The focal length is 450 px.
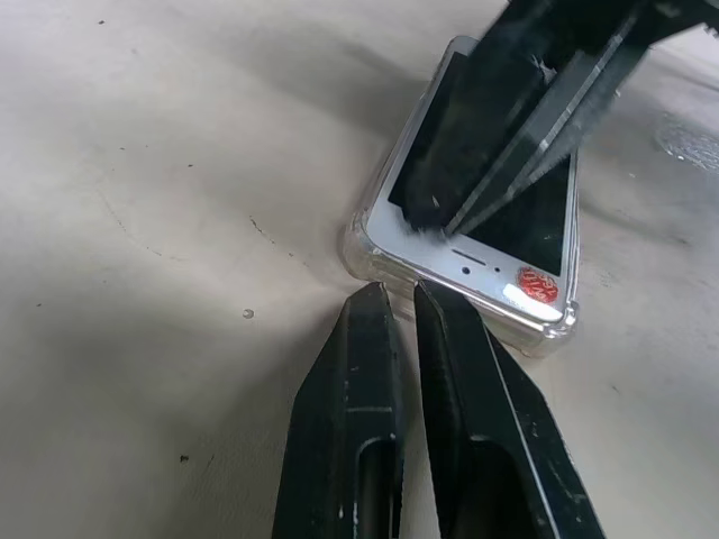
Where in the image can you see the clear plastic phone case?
(356, 248)

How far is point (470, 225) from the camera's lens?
10.8cm

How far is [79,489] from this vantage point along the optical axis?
0.068 metres

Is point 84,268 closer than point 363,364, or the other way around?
point 363,364

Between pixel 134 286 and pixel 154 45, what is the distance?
9.6cm

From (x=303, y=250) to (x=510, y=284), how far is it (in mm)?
51

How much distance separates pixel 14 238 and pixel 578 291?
5.45 inches

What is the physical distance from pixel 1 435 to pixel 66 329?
20 millimetres

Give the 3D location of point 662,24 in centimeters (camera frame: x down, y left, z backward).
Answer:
(-5.5, -6.7, -9.6)

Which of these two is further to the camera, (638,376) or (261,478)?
(638,376)

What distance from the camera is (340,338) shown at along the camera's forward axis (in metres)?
0.080

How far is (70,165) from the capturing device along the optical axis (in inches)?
4.16

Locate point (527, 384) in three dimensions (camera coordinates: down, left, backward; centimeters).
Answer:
(1.7, -2.5, -6.7)

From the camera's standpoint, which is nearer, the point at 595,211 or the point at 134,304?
the point at 134,304

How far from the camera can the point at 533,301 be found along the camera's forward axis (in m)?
0.105

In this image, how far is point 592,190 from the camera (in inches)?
6.27

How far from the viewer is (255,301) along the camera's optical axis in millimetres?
97

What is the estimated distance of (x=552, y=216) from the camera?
123 millimetres
